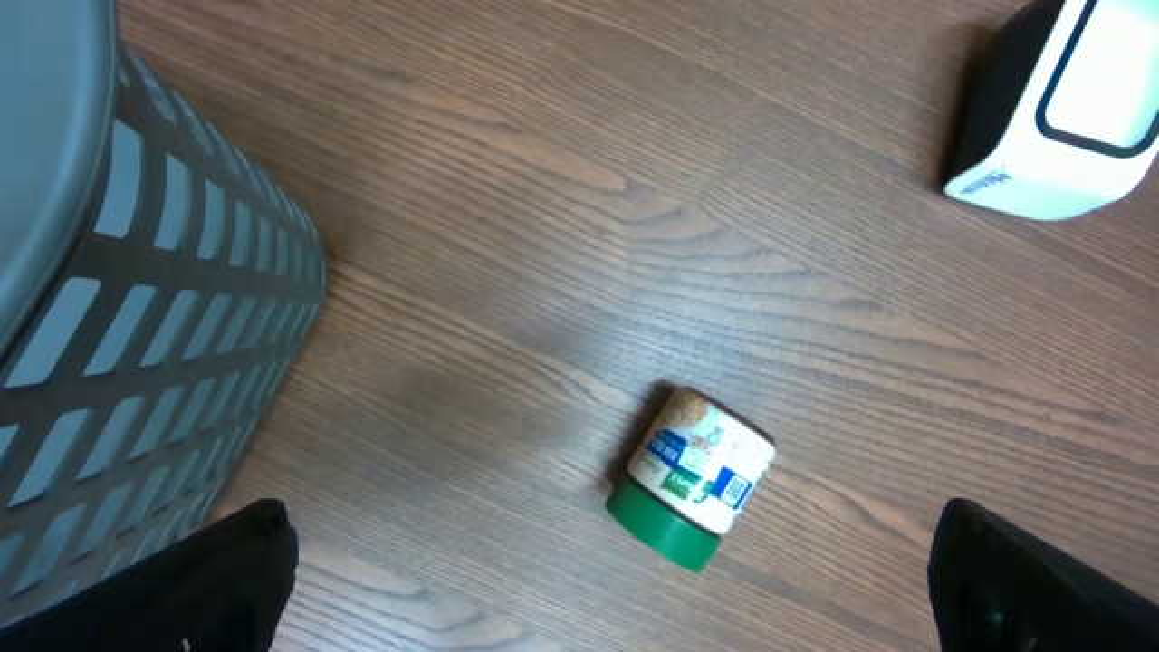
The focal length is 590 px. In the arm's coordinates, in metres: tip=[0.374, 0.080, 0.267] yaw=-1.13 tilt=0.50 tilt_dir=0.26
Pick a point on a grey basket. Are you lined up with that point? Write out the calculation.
Grey basket: pixel (163, 281)
Spot straight below the gripper: (537, 394)
Error right in the picture ≈ -0.105 m
Error up in the picture ≈ 0.046 m
Picture right, in the arm's axes = (cos(yaw), sin(yaw)) = (cos(-1.13), sin(-1.13)) = (0.427, -0.904)
Picture up, in the arm's axes = (-sin(yaw), cos(yaw)) = (0.904, 0.427)
Move = error right × picture right + error up × picture up = -0.105 × (0.427, -0.904) + 0.046 × (0.904, 0.427) = (-0.003, 0.115) m
Target = tip + move = (0.374, 0.080) + (-0.003, 0.115) = (0.371, 0.195) m
Distance to move = √((-0.003)² + 0.115²) = 0.115 m
Lined up (within 0.02 m)? 0.115 ≥ 0.02, so no
